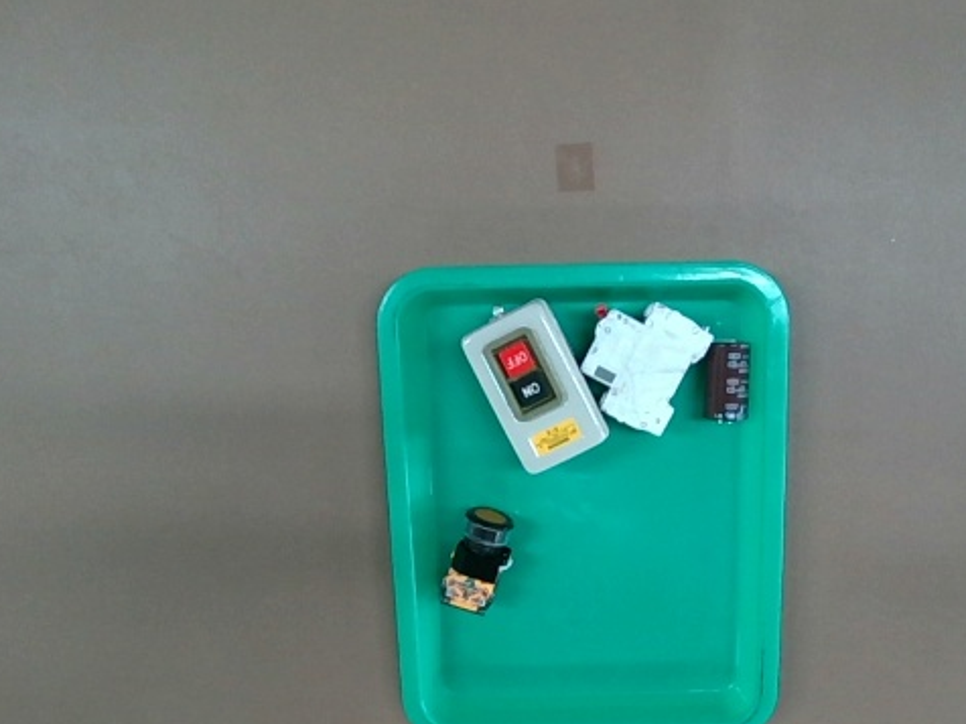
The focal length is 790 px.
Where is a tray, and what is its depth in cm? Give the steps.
Location: (632, 629)
Endpoints: (391, 507), (784, 500)
Span in pixels = sqrt((784 - 391)^2 + (507 - 500)^2) = 393 px
Physical span ≈ 26.3 cm
Depth = focal length * physical span / span in pixels = 790 * 26.3 / 393 = 52.9 cm
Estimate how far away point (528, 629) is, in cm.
57.0
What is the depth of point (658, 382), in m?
0.500
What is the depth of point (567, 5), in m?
0.490
